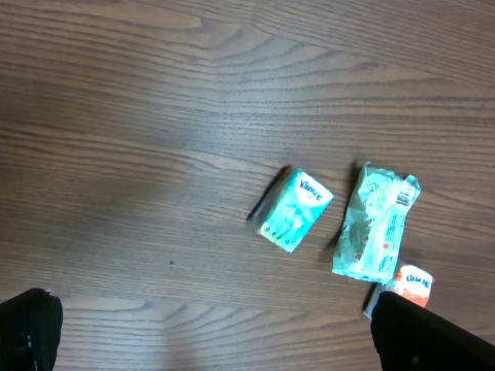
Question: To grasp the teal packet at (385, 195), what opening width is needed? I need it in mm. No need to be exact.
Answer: 61

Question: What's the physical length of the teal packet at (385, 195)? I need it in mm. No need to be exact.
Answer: 115

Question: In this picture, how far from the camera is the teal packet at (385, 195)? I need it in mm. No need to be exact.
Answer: 342

